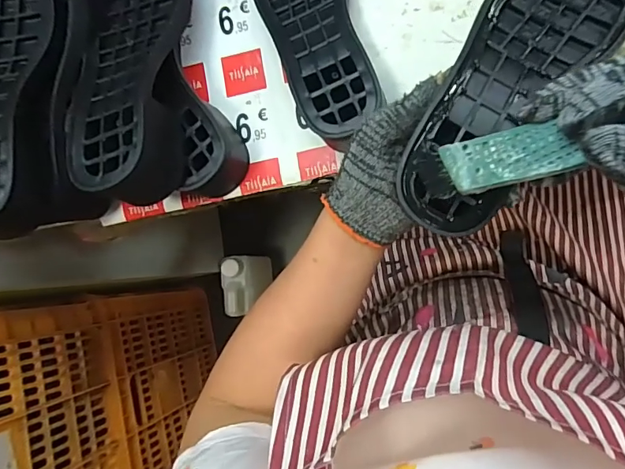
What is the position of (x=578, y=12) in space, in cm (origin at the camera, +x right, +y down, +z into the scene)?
(18.2, -15.2, 27.6)

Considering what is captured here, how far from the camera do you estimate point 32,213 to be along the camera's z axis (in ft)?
1.25

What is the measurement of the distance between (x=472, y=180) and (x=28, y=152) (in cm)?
32.7

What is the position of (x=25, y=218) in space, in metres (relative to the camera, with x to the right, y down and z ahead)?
(-0.208, -0.014, 0.377)

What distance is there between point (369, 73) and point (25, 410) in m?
0.70

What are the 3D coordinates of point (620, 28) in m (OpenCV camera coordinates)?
(0.204, -0.136, 0.264)

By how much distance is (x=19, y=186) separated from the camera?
36.6 centimetres

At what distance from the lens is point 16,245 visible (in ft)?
1.86

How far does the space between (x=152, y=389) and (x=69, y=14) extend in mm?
780

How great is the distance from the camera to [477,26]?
0.28m

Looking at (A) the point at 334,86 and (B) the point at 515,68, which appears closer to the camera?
(B) the point at 515,68

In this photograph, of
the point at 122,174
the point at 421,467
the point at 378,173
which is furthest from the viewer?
the point at 122,174

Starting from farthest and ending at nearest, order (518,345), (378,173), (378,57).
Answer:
(378,57)
(378,173)
(518,345)

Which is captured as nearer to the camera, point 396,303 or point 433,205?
point 433,205

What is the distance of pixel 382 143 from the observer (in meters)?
0.28

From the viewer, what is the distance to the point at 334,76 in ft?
1.18

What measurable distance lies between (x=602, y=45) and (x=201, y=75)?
1.101ft

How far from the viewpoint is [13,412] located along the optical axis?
721 mm

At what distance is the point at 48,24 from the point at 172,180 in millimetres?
171

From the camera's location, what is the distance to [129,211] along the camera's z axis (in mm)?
444

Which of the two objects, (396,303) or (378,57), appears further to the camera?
(396,303)

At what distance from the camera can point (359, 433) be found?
0.26 meters

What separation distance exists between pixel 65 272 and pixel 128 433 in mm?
415
